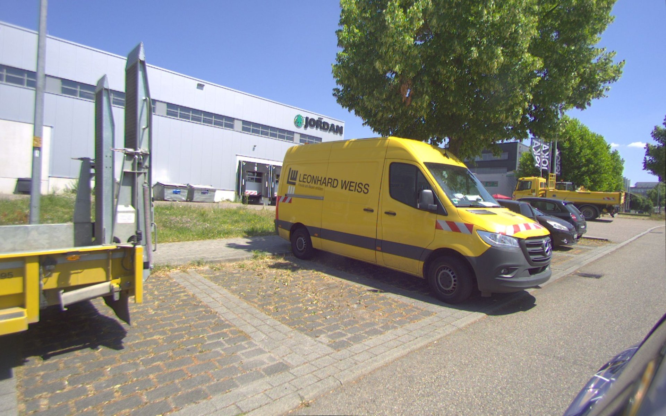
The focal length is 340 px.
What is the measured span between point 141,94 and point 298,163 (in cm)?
483

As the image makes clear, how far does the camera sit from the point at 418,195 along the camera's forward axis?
5.58m

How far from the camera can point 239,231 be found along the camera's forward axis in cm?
1019

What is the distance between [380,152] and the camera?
626cm

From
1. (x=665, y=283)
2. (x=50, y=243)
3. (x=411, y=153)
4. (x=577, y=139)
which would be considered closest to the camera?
(x=50, y=243)

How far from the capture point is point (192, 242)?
8508 mm

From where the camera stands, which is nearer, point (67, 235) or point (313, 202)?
point (67, 235)

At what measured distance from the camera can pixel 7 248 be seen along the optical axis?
4223 millimetres

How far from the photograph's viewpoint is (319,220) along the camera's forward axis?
731 centimetres

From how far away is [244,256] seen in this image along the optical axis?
7.17m

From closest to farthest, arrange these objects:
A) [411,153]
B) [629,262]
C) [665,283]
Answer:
[411,153] < [665,283] < [629,262]

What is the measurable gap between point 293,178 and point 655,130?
120ft

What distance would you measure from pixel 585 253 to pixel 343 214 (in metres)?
7.68

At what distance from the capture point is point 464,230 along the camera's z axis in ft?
16.3

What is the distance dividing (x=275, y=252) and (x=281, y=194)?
4.83 ft

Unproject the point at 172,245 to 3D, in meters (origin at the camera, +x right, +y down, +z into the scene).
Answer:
(-3.59, 0.93, 7.92)

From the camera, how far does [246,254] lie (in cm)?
733

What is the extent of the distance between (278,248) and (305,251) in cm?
87

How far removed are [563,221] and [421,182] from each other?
763 centimetres

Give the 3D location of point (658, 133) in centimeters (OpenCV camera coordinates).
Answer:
(2859, -591, 2981)

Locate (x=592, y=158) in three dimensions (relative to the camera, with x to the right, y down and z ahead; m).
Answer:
(29.30, -4.82, 38.20)

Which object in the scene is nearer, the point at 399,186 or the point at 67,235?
the point at 67,235

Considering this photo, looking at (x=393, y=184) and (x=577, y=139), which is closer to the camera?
(x=393, y=184)
